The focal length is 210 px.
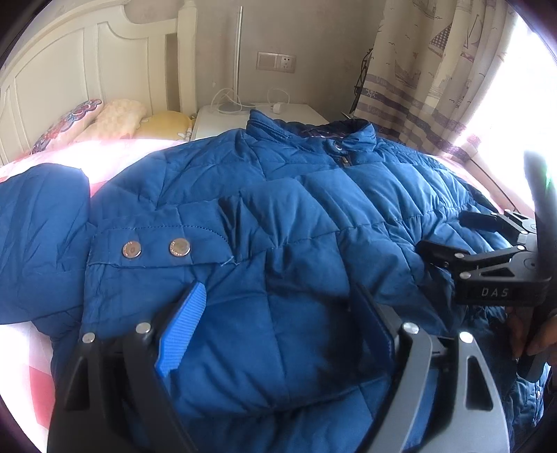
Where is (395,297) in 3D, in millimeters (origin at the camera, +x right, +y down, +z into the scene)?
(77, 44, 121)

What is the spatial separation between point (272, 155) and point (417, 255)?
6.71 inches

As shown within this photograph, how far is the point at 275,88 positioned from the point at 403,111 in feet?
1.84

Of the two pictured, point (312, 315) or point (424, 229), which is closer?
point (312, 315)

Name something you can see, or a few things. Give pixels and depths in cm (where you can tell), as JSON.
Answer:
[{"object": "white headboard", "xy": [70, 70]}, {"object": "patterned curtain", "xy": [428, 70]}, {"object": "white nightstand", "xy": [301, 115], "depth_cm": 78.2}, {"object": "large blue quilted jacket", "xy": [279, 209], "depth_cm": 15.6}]

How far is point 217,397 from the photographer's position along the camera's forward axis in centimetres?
8.0

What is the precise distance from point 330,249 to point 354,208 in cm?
4.2

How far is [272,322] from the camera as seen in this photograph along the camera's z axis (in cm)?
11.4

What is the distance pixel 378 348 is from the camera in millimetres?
71

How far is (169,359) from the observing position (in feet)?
0.21

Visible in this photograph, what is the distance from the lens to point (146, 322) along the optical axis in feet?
0.24

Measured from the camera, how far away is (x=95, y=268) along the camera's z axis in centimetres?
10.6

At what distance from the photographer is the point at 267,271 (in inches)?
5.27

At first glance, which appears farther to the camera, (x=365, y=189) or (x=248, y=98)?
(x=248, y=98)

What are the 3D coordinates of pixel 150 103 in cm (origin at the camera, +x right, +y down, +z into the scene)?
(-54.0, -53.5, 67.8)

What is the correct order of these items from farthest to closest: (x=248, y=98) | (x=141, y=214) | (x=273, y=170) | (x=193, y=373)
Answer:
1. (x=248, y=98)
2. (x=273, y=170)
3. (x=141, y=214)
4. (x=193, y=373)

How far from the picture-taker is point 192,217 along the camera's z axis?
15.5 cm

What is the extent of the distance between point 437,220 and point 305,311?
16.5cm
